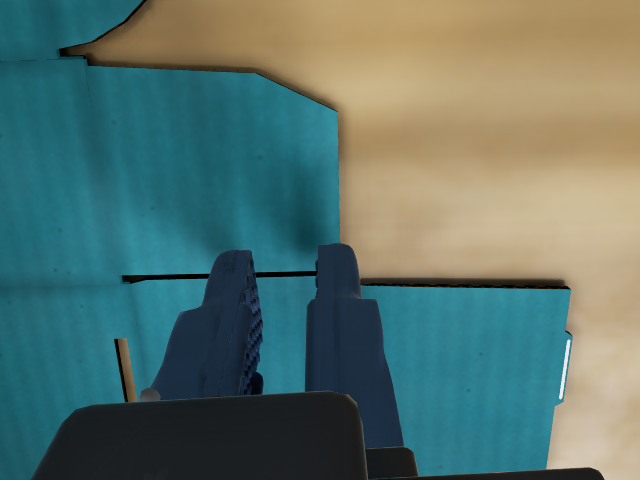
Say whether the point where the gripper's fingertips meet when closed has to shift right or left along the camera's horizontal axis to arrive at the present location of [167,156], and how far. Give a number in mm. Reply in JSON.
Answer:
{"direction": "left", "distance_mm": 40}

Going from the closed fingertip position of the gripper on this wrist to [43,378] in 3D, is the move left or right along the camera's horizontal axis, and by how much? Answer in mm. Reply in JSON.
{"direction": "left", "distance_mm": 94}

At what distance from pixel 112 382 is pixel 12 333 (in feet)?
0.130

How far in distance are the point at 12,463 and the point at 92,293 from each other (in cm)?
8.5

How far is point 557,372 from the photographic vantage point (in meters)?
0.194

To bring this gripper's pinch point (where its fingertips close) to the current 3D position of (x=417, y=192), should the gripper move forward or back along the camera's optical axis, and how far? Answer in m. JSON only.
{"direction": "forward", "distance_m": 0.019}

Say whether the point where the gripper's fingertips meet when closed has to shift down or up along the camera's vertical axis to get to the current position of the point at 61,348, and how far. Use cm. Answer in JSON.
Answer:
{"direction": "down", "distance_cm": 2.6}

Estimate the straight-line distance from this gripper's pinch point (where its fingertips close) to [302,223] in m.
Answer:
0.028

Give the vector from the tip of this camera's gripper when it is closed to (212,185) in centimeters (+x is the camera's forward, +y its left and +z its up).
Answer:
(1.5, 2.6, 3.2)

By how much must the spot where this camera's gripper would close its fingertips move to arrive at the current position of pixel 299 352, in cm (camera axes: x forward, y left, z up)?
(3.5, -0.2, -2.7)

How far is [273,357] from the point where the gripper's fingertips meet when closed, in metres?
0.047

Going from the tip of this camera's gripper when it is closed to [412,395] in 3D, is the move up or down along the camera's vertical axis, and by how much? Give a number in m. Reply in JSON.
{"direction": "down", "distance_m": 0.045}

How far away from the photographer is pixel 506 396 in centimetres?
19.8

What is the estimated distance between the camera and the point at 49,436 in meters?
0.205

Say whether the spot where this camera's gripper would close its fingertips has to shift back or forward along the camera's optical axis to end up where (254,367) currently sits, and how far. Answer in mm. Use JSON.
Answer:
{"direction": "back", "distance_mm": 19}

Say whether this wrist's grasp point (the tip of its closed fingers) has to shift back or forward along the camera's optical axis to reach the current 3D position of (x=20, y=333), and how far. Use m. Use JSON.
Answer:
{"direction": "forward", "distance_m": 0.033}

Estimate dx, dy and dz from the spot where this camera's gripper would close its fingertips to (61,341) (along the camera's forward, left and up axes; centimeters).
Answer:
(3.4, 8.5, -2.3)

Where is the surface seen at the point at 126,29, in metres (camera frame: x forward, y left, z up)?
(0.160, 0.059, 0.064)

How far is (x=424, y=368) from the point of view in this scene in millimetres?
194

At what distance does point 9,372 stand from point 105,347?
0.127ft
